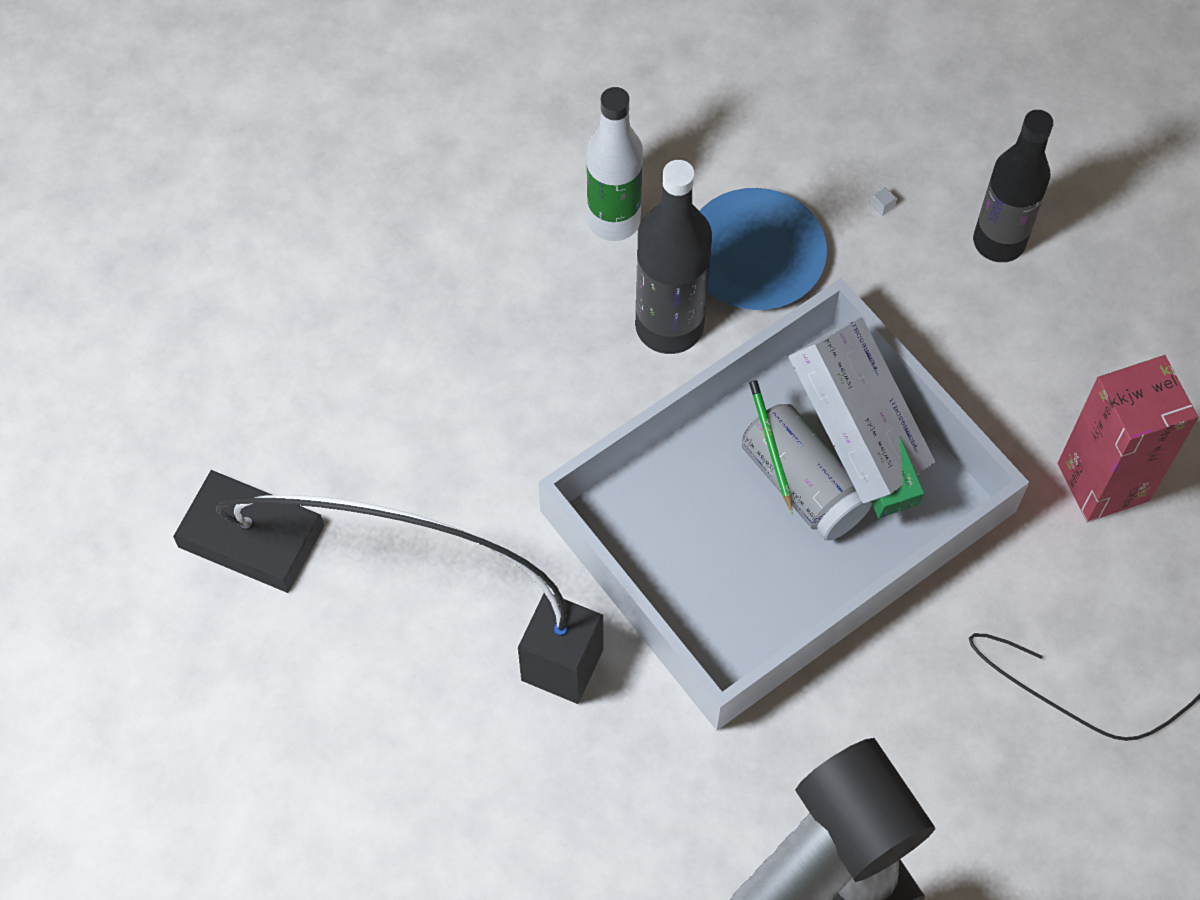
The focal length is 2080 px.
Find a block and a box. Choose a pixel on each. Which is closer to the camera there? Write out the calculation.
Block: at (883, 201), depth ~ 232.9 cm
Box: at (861, 408), depth ~ 209.8 cm
Compare the depths: 209.8 < 232.9
Closer: box
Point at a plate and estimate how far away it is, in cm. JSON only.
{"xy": [762, 248], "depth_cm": 232.1}
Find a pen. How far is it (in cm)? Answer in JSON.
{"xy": [771, 443], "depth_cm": 214.4}
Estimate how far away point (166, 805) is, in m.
2.053
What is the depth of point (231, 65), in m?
2.434
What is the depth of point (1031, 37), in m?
2.449
